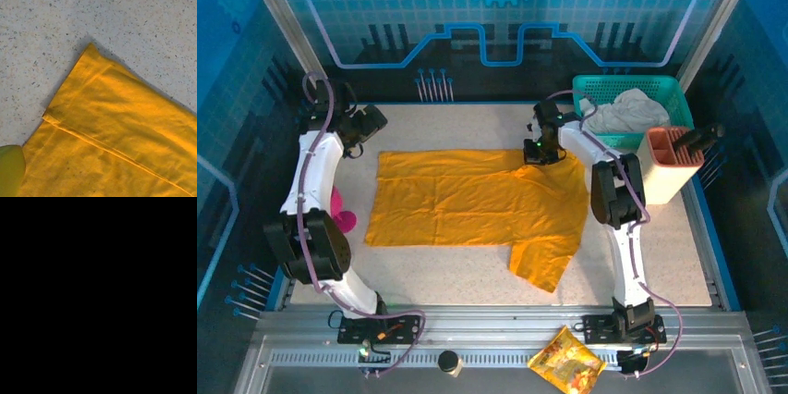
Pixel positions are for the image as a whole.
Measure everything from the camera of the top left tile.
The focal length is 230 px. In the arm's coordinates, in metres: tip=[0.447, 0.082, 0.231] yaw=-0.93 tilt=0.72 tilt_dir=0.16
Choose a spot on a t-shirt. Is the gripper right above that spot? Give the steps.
T-shirt: pixel (116, 135)
Where the gripper would land: (66, 125)
Error right in the image ≈ 0.064 m
Error up in the image ≈ -0.013 m
Image right, in the arm's axes = (cos(yaw), sin(yaw)) = (cos(-0.93), sin(-0.93)) = (0.598, -0.802)
Image up, in the arm's axes = (-sin(yaw), cos(yaw)) = (0.802, 0.598)
Move = error right · image right + error up · image up = 0.064 · (0.598, -0.802) + (-0.013) · (0.802, 0.598) = (0.028, -0.059) m
New position = tip + move = (0.447, 0.082) + (0.028, -0.059) = (0.475, 0.023) m
Distance to move = √(0.028² + (-0.059)²) = 0.065 m
Lined up (within 0.02 m)? 0.065 ≥ 0.02, so no
